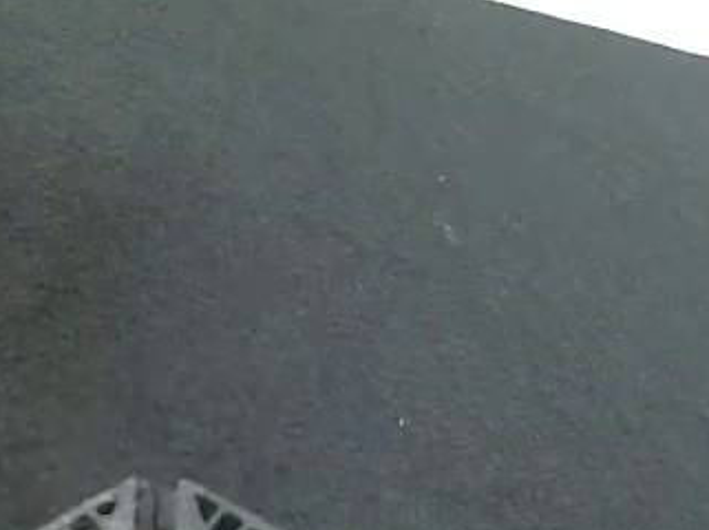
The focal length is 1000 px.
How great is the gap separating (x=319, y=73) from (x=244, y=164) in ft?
0.236

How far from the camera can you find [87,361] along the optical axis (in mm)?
249

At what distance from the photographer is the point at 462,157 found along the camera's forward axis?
36.9 cm

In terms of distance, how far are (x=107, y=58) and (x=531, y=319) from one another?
166mm

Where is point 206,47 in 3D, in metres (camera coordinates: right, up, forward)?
(-0.054, 0.080, 0.369)

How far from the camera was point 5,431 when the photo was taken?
0.746ft

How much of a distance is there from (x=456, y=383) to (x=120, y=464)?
10.2 centimetres

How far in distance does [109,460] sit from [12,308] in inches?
2.06

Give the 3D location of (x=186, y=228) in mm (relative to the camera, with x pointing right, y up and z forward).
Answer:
(-50, 11, 295)

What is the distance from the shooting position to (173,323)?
0.877ft

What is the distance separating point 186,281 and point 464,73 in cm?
18.1

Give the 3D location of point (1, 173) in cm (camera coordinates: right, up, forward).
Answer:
(-10.3, 2.7, 28.6)

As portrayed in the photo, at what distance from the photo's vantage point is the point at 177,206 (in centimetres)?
30.1

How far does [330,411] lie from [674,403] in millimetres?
111

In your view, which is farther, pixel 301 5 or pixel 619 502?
pixel 301 5

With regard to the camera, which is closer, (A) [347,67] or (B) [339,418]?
(B) [339,418]

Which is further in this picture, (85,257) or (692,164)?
(692,164)

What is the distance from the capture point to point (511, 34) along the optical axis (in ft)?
1.488

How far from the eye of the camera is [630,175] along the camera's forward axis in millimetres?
398

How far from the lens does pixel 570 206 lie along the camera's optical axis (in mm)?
368

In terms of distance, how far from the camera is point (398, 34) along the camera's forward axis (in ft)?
1.390
